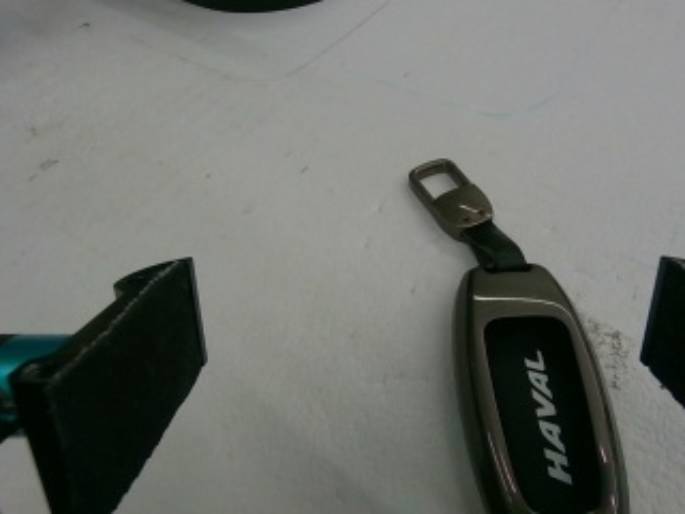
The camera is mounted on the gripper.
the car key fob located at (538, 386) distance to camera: 13.0 cm
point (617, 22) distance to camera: 26.4 cm
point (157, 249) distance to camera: 19.3 cm
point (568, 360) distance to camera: 13.0 cm
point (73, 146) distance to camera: 24.0 cm
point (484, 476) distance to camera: 11.6 cm
